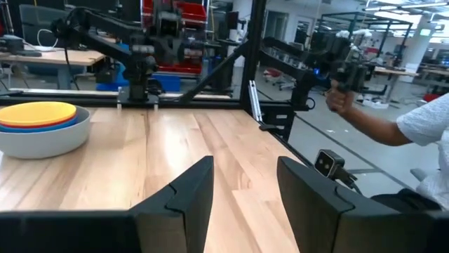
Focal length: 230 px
Operator: Approach-axis distance from fingertips to the grey bowl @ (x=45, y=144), please.
Robot: Approximately 26.6 cm.
Operator: Does the grey bowl lie left or right of the jaws?
Robot: Left.
